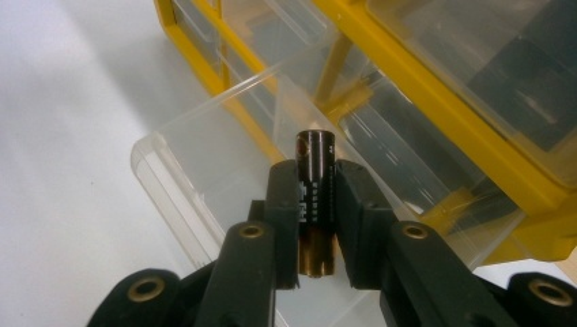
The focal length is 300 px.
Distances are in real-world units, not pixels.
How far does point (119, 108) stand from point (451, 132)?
1.108 ft

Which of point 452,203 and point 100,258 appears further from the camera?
point 100,258

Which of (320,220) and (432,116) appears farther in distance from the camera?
(432,116)

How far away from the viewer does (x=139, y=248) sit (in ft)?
0.910

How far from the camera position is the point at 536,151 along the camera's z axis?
10.8 centimetres

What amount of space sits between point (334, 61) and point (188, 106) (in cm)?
22.6

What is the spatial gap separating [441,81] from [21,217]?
0.358 m

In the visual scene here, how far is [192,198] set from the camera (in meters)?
0.303

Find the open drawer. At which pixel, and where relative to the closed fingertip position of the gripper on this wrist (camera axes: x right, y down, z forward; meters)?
(204, 157), offset (-0.100, -0.013, 0.212)

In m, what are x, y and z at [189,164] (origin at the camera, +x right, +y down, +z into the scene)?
(-0.106, 0.001, 0.319)

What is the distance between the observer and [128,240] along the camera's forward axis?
10.98 inches

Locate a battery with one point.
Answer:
(313,198)

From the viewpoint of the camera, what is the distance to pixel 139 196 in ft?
0.976

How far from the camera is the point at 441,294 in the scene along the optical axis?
0.165ft

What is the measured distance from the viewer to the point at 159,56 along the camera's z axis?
37.1cm

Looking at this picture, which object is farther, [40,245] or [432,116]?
[40,245]

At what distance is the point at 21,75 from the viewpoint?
0.333 m

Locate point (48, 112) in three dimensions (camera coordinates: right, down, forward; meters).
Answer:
(-0.261, -0.056, 0.320)

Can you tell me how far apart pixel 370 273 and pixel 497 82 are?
0.089 m
